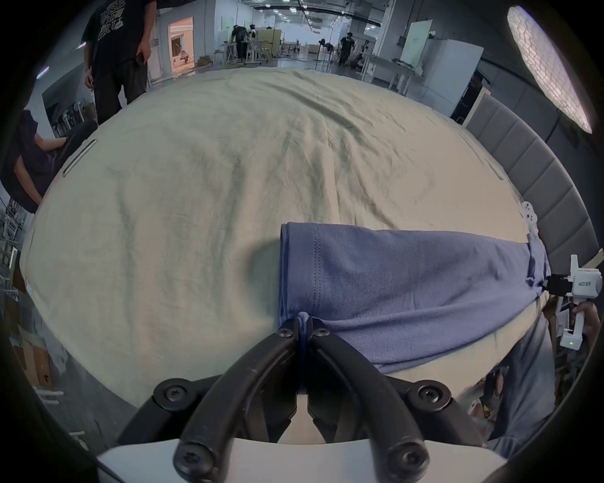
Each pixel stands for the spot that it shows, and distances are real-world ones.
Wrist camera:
(1) dist the spot at pixel 228,231 to the spot at pixel 209,116? No need to be exact. Don't use digits.
Solution: Twenty-six centimetres.
(2) dist the spot at pixel 170,219 to the spot at pixel 349,199? No need to be exact. Don't use digits.
Solution: Eighteen centimetres.
(3) dist the spot at pixel 337,289 to the spot at pixel 175,119? No need to be exact. Don't use digits.
Solution: Forty-one centimetres.
